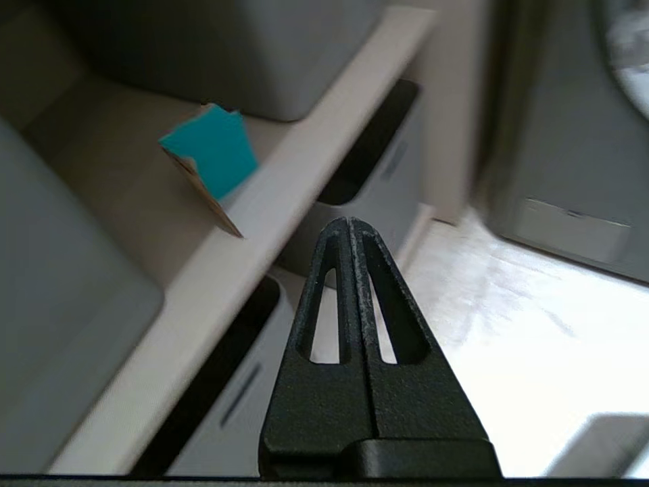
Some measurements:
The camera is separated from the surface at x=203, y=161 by 421 millimetres.
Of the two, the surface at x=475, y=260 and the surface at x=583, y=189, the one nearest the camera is the surface at x=583, y=189.
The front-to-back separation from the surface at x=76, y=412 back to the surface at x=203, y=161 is 85 millimetres.
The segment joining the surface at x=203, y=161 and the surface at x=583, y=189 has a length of 534 millimetres.
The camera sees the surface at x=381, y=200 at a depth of 656 millimetres.
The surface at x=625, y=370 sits 709 millimetres from the camera.
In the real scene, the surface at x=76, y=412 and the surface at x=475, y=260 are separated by 725 millimetres, point to point.
